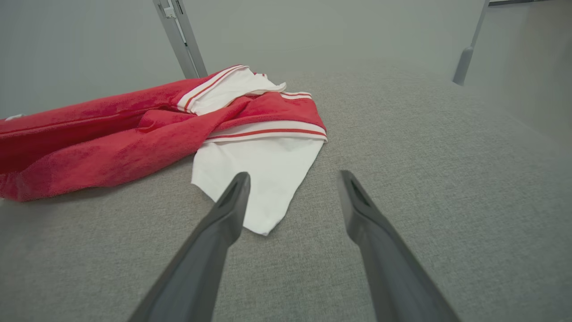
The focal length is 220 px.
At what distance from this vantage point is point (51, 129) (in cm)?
21.6

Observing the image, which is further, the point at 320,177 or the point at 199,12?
the point at 199,12

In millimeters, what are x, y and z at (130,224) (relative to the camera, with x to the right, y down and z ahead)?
(-140, 57, 196)

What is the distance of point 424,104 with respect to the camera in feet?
0.945

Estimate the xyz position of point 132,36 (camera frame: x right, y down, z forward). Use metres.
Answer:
(-0.454, -0.371, 0.636)

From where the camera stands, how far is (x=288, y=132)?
238 millimetres

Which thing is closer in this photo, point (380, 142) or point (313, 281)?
point (313, 281)

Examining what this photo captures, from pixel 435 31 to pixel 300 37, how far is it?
19.17 inches

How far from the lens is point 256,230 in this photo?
17.3cm

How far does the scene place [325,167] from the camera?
220 mm

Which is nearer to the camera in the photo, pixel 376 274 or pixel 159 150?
pixel 376 274

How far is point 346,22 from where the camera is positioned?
2.294ft

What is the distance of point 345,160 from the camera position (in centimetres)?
22.4

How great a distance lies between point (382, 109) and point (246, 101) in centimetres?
17.5

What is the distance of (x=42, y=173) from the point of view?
0.685 ft

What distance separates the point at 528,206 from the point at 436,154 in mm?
81

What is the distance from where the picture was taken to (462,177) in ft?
0.647

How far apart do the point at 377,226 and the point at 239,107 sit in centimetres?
22.0

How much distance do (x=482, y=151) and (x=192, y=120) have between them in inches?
11.92

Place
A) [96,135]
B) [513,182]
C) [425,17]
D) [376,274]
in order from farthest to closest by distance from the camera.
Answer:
[425,17] > [96,135] > [513,182] > [376,274]

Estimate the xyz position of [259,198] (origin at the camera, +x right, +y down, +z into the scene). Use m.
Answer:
(-0.022, 0.033, 0.192)

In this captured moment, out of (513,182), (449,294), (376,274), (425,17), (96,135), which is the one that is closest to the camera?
(376,274)

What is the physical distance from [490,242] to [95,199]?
1.160 ft
